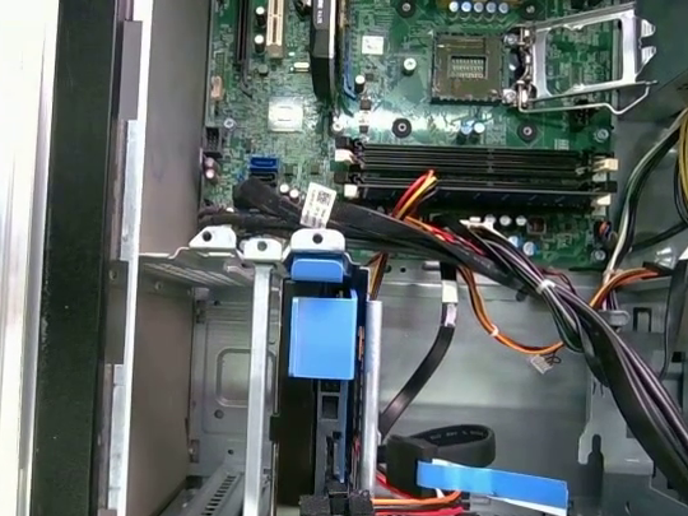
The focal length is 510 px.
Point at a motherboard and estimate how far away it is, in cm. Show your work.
Location: (352, 96)
Edge pixels: (205, 133), (612, 133)
Size in the image = 612 − 205 = 407 px
Physical size ≈ 24.1 cm
Distance from the camera = focal length × physical size ÷ size in the image = 510 × 24.1 ÷ 407 = 30.2 cm
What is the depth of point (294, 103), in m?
0.308
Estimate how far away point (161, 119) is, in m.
0.232
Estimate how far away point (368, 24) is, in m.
0.307
